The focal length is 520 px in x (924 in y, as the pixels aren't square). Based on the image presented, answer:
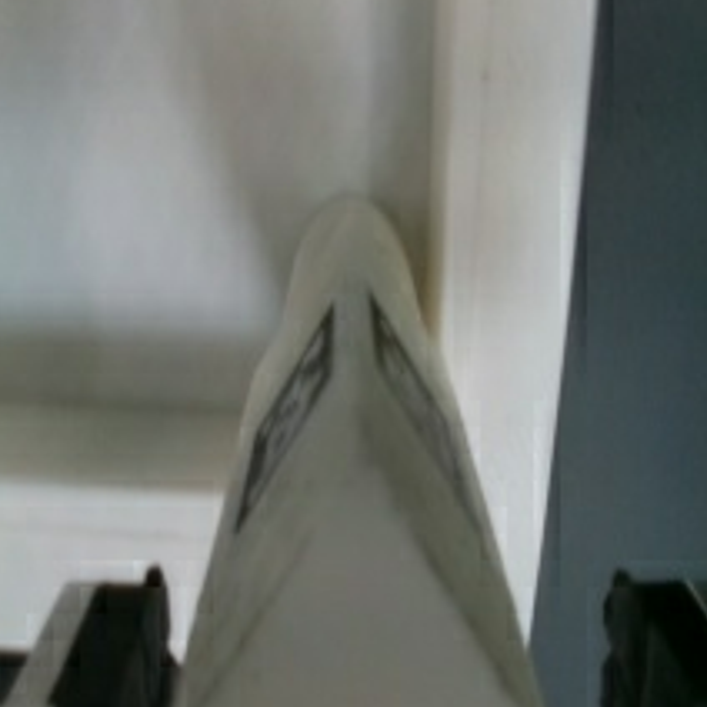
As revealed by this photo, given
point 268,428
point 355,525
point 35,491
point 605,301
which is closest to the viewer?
point 355,525

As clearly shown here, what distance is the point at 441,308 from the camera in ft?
0.37

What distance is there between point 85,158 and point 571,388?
133 millimetres

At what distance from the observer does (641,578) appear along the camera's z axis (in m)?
0.16

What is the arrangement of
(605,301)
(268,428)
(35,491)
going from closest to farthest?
(268,428)
(35,491)
(605,301)

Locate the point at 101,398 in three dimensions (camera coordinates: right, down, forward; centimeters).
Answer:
(-6.8, 0.7, 14.3)

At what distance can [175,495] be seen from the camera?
12.1 centimetres

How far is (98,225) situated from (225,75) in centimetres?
4.0

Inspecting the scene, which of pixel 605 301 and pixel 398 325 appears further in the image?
pixel 605 301

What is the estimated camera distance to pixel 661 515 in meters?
0.16

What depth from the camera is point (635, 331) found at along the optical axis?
0.475 ft

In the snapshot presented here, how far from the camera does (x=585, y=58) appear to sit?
4.05 inches

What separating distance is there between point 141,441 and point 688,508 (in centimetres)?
15.4

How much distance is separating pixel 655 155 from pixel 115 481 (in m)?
0.14

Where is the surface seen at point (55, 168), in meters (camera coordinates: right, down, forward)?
(-0.075, -0.026, 0.133)

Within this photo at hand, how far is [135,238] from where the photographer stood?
13.6 centimetres

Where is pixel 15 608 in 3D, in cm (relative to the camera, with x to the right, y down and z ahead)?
(-8.1, 3.4, 12.6)

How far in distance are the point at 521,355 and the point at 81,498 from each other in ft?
0.33

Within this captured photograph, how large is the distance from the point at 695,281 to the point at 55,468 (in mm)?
164

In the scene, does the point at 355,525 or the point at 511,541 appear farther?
the point at 511,541

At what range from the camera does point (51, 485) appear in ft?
0.40

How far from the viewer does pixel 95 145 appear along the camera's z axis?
0.432 feet
